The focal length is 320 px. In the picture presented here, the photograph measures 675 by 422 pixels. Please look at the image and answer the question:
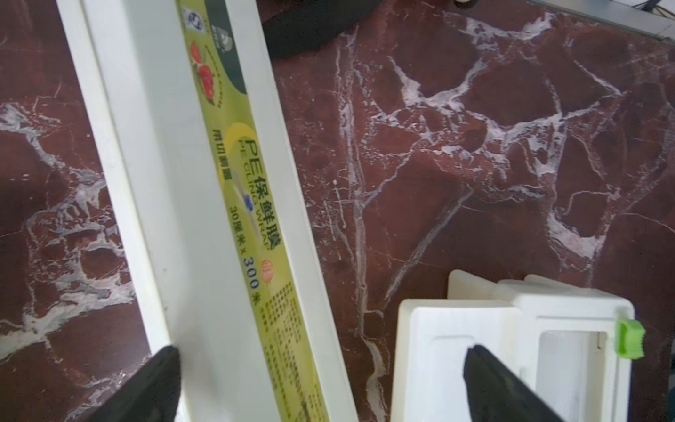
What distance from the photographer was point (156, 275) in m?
0.086

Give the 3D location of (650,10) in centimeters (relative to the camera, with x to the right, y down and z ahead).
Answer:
(33.0, -19.8, 33.4)

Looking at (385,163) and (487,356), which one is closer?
(487,356)

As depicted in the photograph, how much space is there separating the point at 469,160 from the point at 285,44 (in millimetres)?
178

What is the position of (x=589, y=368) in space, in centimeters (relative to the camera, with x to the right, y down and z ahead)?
(16.5, 9.5, 22.6)

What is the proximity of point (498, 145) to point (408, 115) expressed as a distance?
0.088 m

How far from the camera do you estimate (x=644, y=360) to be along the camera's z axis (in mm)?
334

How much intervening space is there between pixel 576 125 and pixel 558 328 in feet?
0.618

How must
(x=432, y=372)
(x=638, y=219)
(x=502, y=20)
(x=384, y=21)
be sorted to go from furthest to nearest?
(x=638, y=219) → (x=502, y=20) → (x=384, y=21) → (x=432, y=372)

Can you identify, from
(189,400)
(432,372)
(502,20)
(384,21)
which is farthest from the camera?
(502,20)

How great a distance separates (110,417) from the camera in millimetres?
68

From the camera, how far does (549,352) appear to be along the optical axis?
0.217m

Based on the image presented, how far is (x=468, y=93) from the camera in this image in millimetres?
274

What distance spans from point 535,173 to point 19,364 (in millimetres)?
420

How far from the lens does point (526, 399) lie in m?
0.077

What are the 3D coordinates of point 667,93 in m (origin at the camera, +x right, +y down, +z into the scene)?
(0.329, -0.111, 0.324)

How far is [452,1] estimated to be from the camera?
264 millimetres

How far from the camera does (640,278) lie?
0.328 meters

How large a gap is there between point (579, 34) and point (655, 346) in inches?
11.46

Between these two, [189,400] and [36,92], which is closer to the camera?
[189,400]

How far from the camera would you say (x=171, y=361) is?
8.6 cm

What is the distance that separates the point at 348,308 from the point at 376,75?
17.7cm

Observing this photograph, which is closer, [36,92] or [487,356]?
[487,356]
